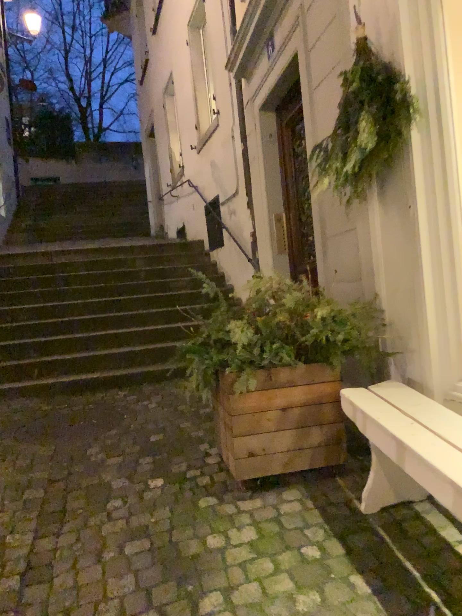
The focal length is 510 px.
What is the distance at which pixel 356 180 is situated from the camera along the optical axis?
217cm

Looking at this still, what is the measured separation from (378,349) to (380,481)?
611mm

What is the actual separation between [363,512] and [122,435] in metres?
1.72

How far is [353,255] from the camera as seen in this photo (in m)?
2.67

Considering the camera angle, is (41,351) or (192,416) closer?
(192,416)

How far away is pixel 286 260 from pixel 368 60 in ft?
6.71

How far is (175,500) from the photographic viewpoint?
233cm

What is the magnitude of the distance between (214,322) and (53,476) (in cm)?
124

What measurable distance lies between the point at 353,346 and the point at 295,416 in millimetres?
404

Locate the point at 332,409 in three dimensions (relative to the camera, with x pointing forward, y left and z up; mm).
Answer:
(2336, -466, -492)

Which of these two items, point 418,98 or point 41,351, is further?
point 41,351

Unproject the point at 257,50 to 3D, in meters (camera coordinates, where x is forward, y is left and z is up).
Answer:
(3.82, -0.21, 1.87)

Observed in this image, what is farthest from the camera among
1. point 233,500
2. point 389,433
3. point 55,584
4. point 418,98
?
point 233,500

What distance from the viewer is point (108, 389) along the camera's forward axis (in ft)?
14.5

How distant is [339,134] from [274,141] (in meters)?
2.12

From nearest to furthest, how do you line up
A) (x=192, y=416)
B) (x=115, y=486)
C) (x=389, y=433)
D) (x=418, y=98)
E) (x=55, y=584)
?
(x=389, y=433) → (x=55, y=584) → (x=418, y=98) → (x=115, y=486) → (x=192, y=416)

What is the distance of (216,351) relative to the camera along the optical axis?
7.96 feet

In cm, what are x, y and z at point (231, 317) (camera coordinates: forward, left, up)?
(248, -1, -8)

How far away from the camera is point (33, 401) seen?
162 inches

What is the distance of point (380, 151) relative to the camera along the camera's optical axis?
2080 mm

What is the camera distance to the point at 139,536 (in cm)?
208

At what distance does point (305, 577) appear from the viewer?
1708mm
